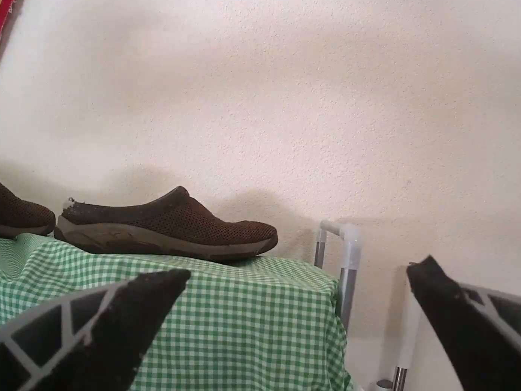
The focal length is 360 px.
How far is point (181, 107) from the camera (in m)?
0.618
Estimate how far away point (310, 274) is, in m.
0.329
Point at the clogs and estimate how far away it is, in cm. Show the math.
Location: (168, 225)
Endpoints: (60, 214), (276, 230)
Size in pixels = sqrt((276 - 60)**2 + (230 - 214)**2) = 217 px
True size ~ 25.2 cm
Distance = focal length * true size / size in pixels = 360 * 25.2 / 217 = 41.8 cm
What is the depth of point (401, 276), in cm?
58.1
